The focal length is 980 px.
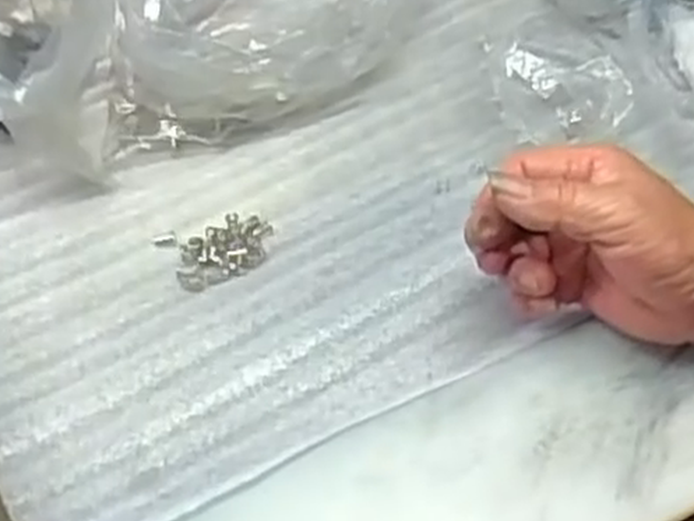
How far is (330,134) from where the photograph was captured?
54.2 cm

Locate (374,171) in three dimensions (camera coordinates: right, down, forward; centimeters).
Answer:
(1.5, -4.8, 51.8)

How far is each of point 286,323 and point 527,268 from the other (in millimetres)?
115

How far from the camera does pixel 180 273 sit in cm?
47.7

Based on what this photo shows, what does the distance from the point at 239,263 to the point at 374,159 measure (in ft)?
0.319

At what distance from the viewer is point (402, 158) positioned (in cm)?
52.3

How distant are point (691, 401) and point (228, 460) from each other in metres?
0.189

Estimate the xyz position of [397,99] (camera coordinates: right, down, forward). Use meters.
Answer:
(0.029, -0.092, 0.557)

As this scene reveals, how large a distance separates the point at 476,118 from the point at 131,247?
199 millimetres

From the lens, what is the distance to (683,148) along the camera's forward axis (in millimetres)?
509

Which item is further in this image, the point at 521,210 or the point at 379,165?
the point at 379,165

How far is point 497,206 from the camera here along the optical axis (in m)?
0.379

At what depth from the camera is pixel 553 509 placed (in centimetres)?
36.9

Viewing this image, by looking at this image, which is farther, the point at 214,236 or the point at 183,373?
the point at 214,236

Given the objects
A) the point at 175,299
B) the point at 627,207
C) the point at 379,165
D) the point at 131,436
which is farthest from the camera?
the point at 379,165

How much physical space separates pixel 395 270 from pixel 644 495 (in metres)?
0.156

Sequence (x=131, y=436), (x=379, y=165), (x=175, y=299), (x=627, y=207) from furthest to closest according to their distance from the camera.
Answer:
(x=379, y=165) → (x=175, y=299) → (x=131, y=436) → (x=627, y=207)

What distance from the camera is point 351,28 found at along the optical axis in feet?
1.820

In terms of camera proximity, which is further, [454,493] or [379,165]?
[379,165]

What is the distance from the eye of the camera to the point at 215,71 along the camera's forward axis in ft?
1.703

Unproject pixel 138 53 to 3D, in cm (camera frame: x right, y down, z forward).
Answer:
(-11.1, -11.1, 52.7)

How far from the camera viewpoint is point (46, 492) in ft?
1.318
